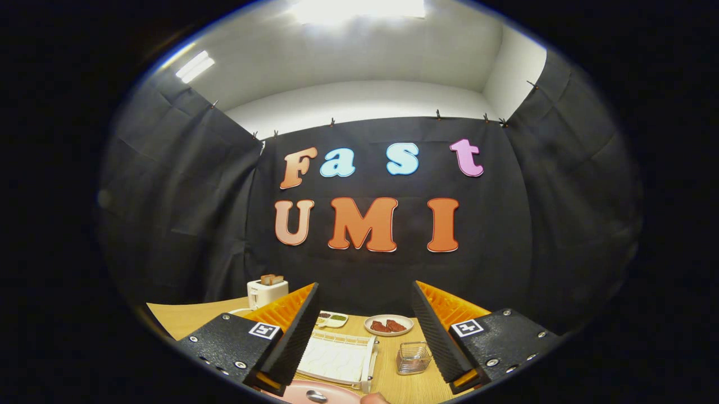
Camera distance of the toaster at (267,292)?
Roughly 0.583 m from the viewpoint.
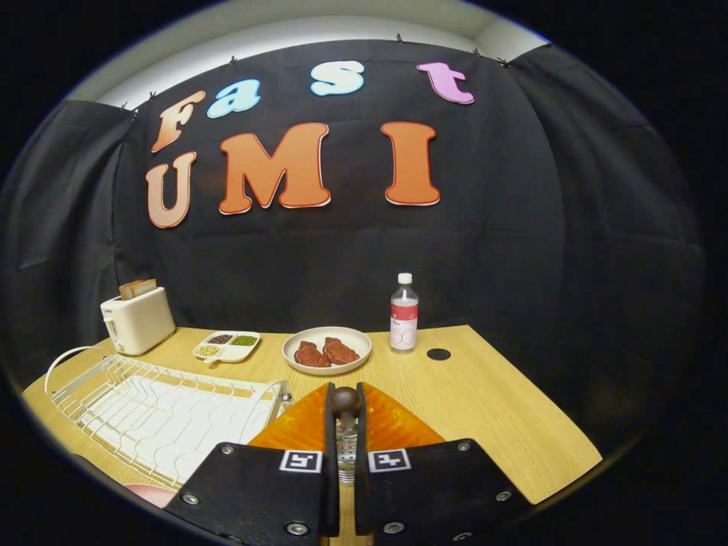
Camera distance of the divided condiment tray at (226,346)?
Roughly 0.513 m from the viewpoint.
